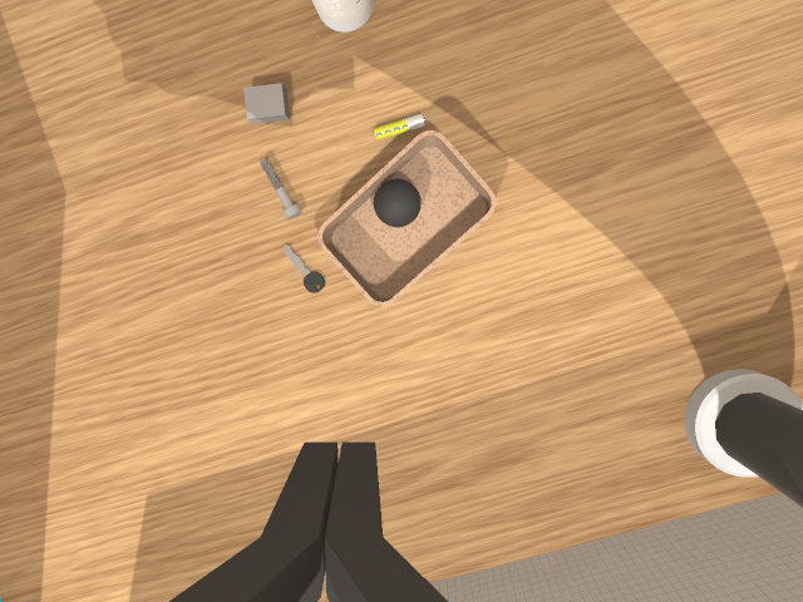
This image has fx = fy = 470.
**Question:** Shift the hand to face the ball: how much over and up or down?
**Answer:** Jog 1.5 centimetres right and 3.6 centimetres up.

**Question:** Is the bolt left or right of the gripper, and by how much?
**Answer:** About 8.5 centimetres left.

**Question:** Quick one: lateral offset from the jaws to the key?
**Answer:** 6.3 centimetres left.

